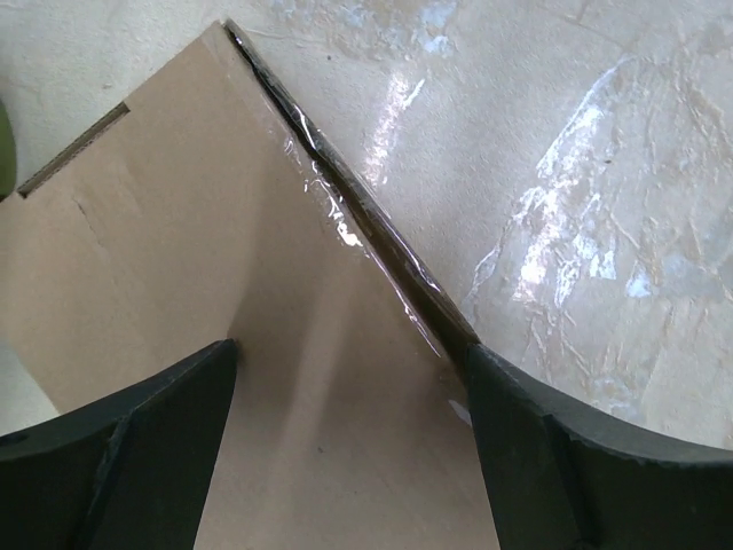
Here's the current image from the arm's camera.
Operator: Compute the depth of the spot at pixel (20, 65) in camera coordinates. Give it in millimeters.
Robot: Approx. 179 mm.
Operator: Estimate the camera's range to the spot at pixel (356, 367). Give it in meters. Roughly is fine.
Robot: Approx. 0.15 m.
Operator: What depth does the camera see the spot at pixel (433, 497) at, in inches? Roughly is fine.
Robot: Approx. 6 in.
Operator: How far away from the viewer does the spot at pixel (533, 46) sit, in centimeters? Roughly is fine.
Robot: Approx. 16 cm.
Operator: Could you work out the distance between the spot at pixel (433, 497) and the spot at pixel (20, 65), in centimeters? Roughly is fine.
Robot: Approx. 23 cm.
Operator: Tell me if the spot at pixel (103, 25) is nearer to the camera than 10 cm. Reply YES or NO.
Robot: NO.
